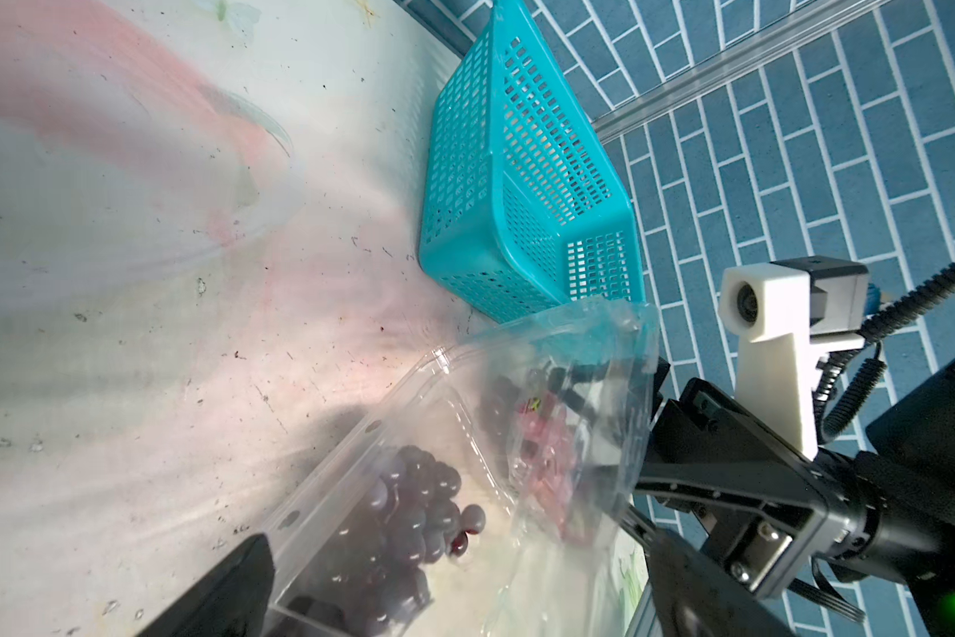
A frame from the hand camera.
> How far to the side of the end effector does the basket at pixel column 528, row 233 lie?
8.7cm right.
